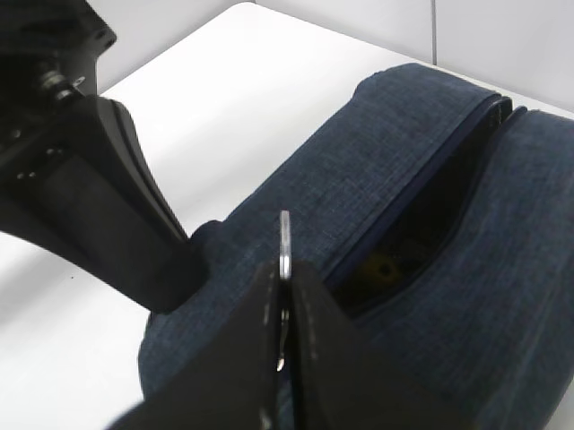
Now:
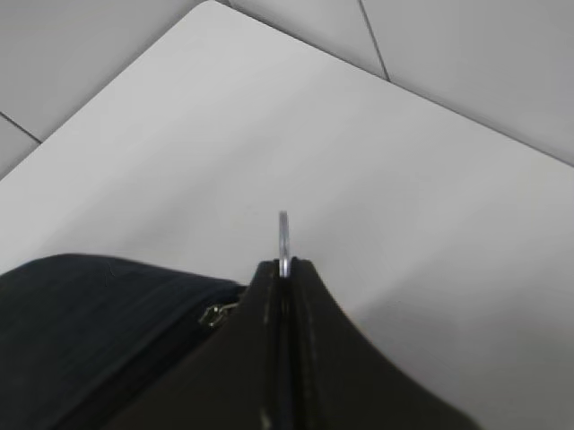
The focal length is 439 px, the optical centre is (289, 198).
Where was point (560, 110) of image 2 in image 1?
out of view
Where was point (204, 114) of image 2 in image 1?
[267, 86]
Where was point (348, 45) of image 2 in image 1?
[401, 38]
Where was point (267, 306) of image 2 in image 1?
on the gripper
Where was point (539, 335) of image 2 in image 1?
out of view
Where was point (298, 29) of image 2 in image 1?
[347, 27]
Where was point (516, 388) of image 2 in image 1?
out of view
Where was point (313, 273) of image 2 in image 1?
on the gripper
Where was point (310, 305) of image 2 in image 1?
on the gripper
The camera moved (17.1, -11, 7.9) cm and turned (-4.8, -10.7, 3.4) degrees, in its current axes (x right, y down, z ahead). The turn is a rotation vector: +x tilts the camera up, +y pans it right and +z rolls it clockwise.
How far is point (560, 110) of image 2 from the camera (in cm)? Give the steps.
Same point in image 1: out of view, so can't triangulate
Depth ≈ 25.7 cm
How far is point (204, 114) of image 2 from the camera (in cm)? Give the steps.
Same point in image 1: (267, 86)
Lens distortion: small
Without the rotation = (267, 86) rotated by (4.8, 10.7, -3.4) degrees = (342, 44)
Parallax in x = 342 − 204 = 138 px
Pixels from centre = 342 − 289 = 53 px
Depth = (focal length × move right − pixels from centre × move ahead) ÷ parallax = (439 × 17.1 − 53 × 7.9) ÷ 138 = (7506.9 − 418.7) ÷ 138 = 7088.2 ÷ 138 = 51.4 cm
